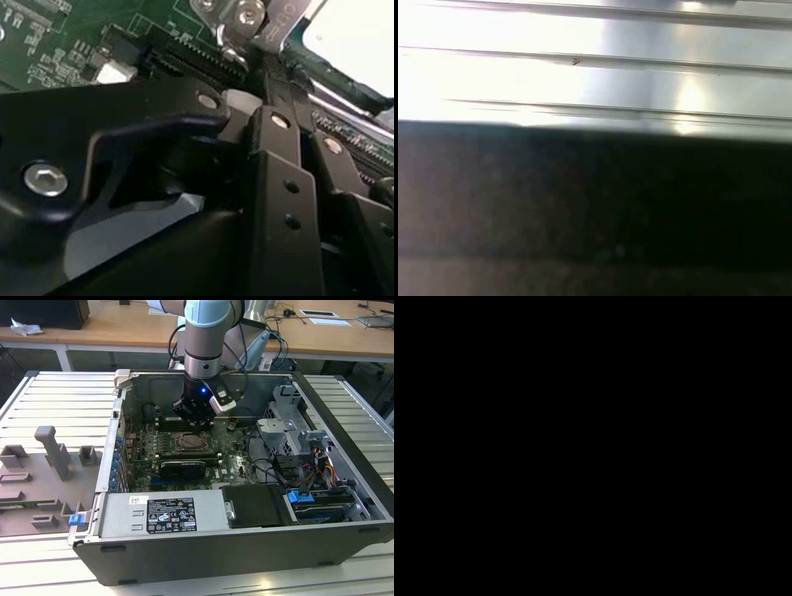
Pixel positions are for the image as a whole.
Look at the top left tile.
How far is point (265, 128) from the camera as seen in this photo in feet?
0.365

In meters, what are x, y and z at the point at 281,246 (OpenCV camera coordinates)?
(0.013, 0.015, 0.076)

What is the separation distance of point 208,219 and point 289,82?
0.232ft

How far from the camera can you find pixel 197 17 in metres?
0.147

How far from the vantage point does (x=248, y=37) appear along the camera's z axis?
143mm

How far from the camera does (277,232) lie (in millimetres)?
79

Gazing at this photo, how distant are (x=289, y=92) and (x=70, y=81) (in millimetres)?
75

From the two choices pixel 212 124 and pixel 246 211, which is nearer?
pixel 246 211

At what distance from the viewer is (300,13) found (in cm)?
13.4

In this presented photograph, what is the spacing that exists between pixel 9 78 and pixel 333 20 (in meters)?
0.108

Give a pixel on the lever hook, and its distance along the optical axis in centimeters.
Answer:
(232, 51), 14.8 centimeters

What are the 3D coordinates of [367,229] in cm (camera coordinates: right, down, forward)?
(3.2, 1.5, 8.9)

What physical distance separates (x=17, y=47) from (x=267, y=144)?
0.097 metres

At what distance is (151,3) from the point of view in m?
0.146

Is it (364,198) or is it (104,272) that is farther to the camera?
(364,198)

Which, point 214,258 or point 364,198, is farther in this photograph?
point 364,198

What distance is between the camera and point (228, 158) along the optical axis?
0.111m

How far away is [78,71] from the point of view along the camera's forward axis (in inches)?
6.43
